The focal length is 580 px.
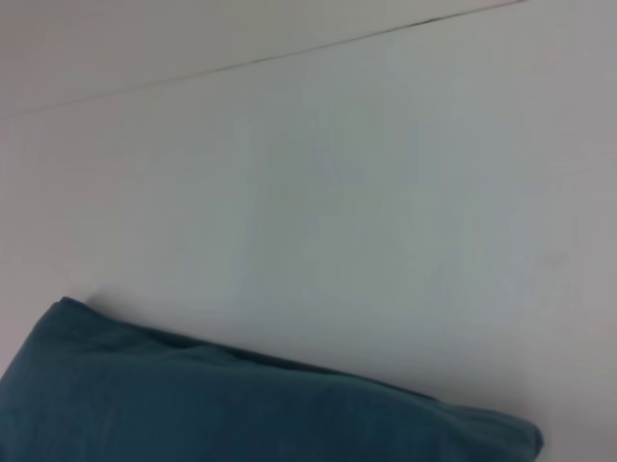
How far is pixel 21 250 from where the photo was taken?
1.358ft

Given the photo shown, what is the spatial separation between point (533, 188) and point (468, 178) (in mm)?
30

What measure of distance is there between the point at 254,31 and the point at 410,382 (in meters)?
0.263

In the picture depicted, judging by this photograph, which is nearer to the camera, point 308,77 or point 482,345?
point 482,345

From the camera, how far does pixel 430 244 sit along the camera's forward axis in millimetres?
269

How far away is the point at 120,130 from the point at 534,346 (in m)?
0.317

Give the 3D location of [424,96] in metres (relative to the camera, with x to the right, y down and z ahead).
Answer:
(0.058, -0.071, 0.307)

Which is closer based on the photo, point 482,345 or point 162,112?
point 482,345

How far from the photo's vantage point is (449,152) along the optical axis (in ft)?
0.935

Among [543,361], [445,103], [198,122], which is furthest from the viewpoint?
[198,122]

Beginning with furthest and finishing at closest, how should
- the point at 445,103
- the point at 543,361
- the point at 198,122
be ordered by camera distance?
the point at 198,122 > the point at 445,103 > the point at 543,361

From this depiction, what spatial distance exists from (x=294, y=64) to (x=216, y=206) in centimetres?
10.2

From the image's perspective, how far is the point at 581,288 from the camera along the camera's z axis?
231 mm

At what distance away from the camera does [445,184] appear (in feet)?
0.914

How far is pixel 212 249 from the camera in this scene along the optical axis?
330mm

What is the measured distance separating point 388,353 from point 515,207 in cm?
8.5

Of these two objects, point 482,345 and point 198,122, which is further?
point 198,122

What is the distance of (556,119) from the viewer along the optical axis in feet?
0.875

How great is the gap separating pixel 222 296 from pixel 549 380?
0.166m

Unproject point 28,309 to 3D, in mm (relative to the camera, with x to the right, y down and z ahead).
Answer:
(-185, 50, 382)

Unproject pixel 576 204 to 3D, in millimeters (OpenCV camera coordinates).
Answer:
(110, -12, 246)

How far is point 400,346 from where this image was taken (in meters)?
0.254

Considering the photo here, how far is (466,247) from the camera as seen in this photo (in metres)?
0.260
